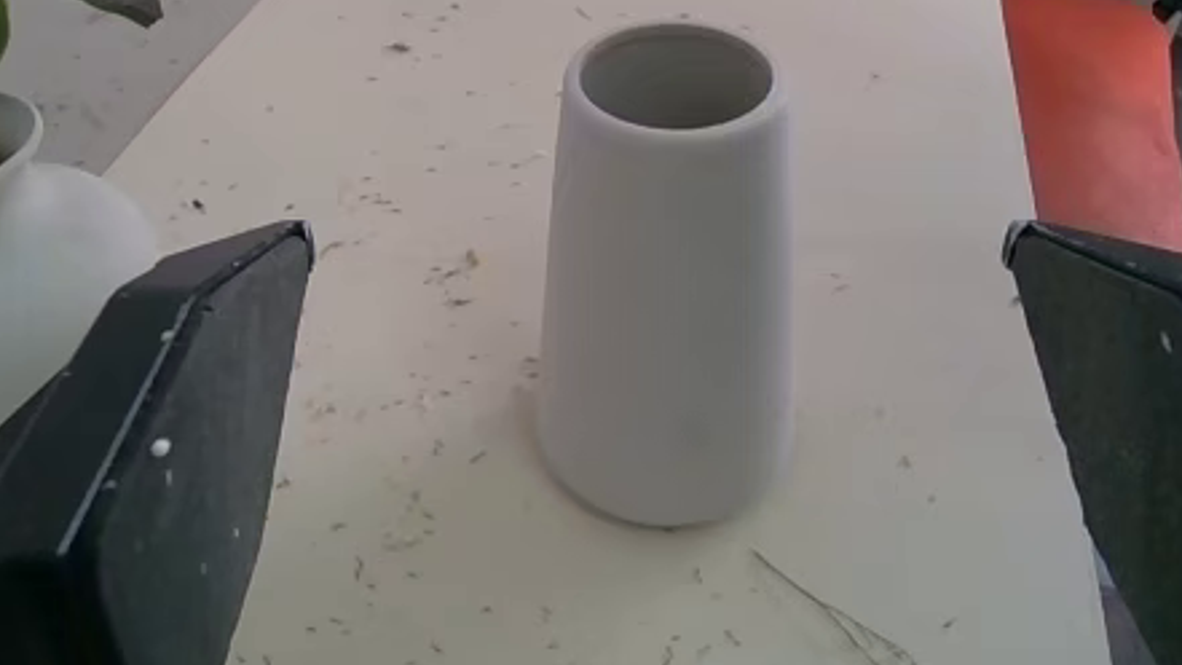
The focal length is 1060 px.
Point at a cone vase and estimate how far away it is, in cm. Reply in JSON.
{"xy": [666, 272], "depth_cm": 26.1}
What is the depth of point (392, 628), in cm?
29.4
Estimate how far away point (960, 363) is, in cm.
36.2
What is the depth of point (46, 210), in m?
0.256
